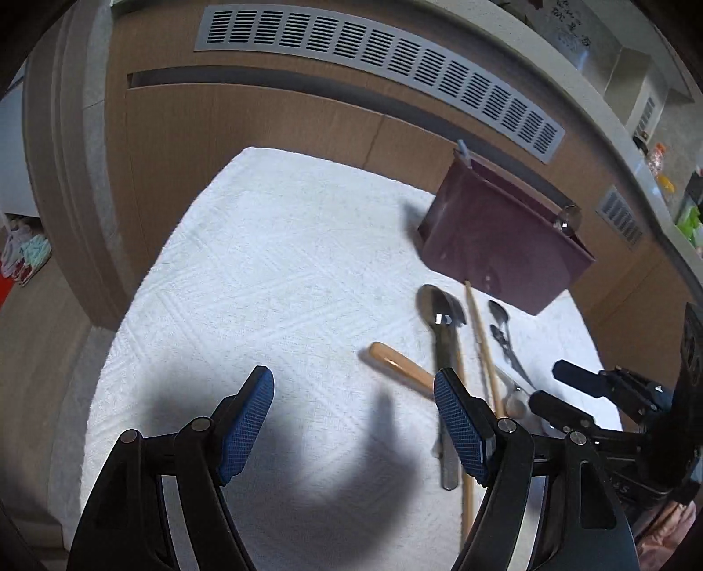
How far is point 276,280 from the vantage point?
7.33 inches

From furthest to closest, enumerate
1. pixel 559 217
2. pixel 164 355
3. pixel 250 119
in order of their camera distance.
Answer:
pixel 250 119 > pixel 559 217 > pixel 164 355

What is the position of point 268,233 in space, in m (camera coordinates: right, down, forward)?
(-0.070, -0.053, 0.214)

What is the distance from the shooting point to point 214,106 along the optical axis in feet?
0.933

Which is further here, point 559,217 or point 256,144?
point 256,144

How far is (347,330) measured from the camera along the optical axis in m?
0.179

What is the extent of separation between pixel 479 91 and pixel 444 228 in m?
0.253

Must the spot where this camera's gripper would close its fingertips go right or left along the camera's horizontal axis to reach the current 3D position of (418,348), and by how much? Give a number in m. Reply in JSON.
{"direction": "right", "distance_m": 0.048}

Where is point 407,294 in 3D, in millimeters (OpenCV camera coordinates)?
(46, -2, 221)

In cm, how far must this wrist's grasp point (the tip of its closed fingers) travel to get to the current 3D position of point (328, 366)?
3.1

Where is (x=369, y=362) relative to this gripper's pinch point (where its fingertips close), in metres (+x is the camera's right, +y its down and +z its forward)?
(0.011, 0.007, 0.038)

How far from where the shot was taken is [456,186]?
207mm

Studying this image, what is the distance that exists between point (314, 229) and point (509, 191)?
0.215m

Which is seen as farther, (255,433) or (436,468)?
(436,468)

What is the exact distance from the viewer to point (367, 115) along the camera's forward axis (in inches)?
12.39

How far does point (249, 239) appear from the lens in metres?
0.202

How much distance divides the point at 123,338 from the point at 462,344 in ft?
0.802

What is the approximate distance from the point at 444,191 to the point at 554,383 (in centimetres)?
22.7

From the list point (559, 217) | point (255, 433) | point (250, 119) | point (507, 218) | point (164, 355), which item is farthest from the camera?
point (250, 119)

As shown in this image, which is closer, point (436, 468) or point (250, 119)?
point (436, 468)

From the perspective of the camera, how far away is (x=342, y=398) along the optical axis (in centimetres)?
14.7

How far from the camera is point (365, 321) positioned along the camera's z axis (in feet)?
0.618

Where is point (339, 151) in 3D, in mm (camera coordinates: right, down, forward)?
(-19, -214, 357)

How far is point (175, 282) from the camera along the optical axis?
15.5cm

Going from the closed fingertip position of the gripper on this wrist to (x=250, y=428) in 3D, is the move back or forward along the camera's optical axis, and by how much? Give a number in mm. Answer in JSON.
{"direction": "back", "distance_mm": 47}

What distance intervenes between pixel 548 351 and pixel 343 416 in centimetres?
24.4

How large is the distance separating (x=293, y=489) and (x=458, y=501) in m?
0.099
